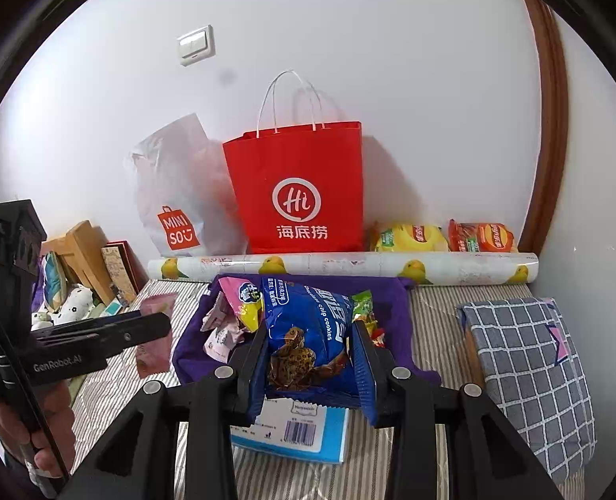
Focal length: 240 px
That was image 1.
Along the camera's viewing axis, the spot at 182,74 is 0.39 metres out.
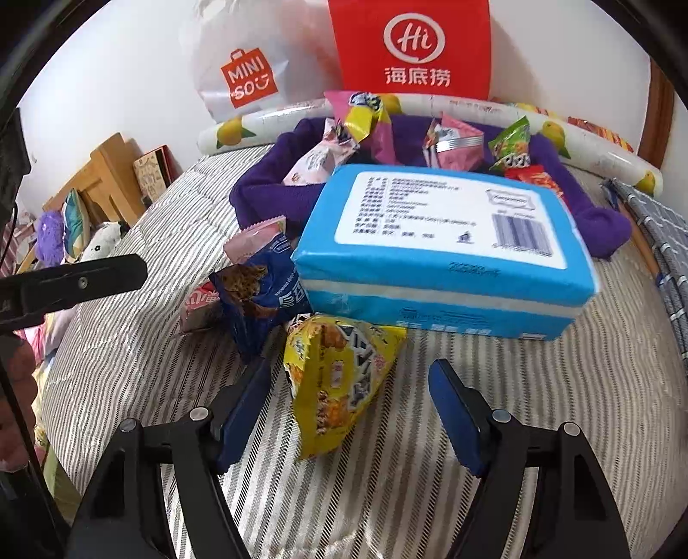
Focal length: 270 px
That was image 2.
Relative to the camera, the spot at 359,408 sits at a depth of 0.10 metres.
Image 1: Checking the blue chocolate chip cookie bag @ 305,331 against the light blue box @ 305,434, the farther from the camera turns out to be the light blue box.
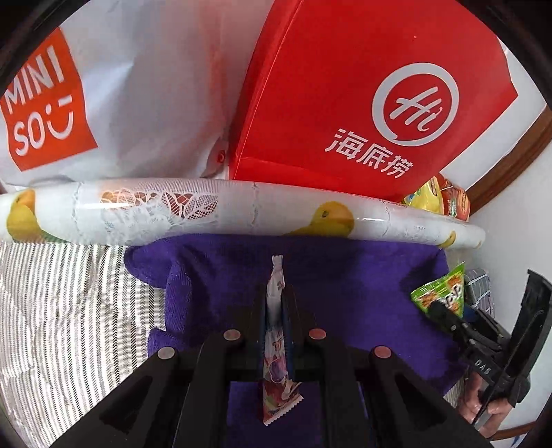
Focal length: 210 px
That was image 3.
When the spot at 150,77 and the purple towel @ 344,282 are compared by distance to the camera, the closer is the spot at 150,77.
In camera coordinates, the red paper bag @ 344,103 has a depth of 0.12 metres.
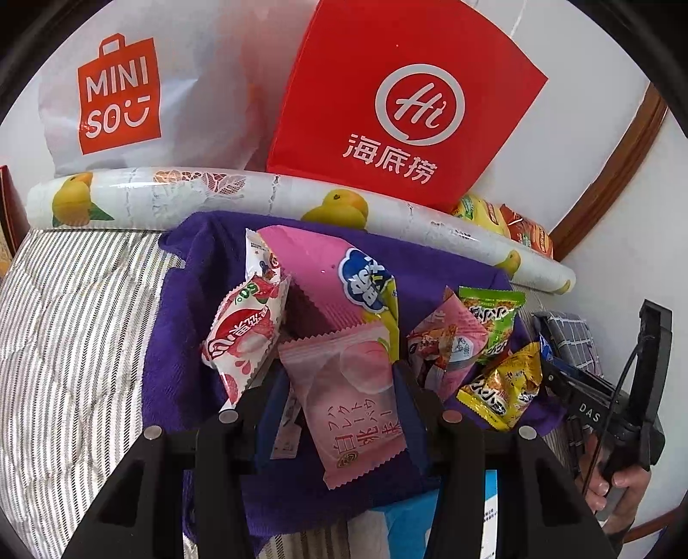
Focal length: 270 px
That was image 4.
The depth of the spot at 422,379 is 0.18 metres.
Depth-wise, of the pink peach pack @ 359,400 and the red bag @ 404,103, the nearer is the pink peach pack.
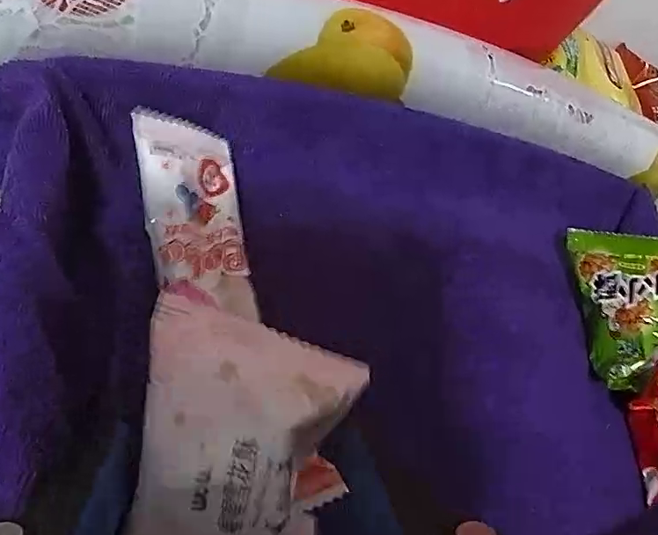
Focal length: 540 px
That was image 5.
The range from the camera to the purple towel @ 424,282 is 0.22 metres.
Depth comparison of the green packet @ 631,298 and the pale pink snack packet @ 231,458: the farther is the green packet.
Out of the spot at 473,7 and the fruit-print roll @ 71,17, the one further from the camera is the spot at 473,7.
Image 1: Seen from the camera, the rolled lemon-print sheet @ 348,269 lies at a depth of 0.41 metres.
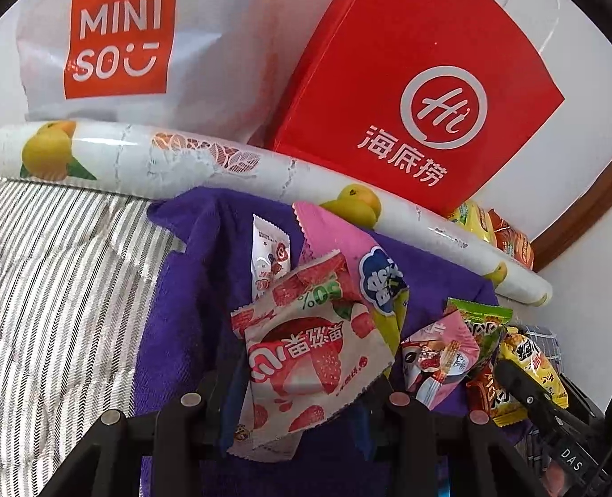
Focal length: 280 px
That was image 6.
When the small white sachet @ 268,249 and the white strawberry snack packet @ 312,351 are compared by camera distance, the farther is the small white sachet.
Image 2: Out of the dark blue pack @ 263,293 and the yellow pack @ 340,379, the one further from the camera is the dark blue pack.
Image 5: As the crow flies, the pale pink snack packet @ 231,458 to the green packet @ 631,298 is 0.21 metres.
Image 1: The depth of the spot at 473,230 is 0.45 metres.
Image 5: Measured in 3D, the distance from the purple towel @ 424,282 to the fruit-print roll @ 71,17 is 0.16 metres.
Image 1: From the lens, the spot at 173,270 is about 0.48 metres away.
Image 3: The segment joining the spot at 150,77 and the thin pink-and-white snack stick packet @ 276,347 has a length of 0.16 metres.
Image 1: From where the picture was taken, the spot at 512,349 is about 0.24 metres away.
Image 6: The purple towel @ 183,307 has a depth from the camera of 0.13 metres.
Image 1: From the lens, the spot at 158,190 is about 0.40 metres away.
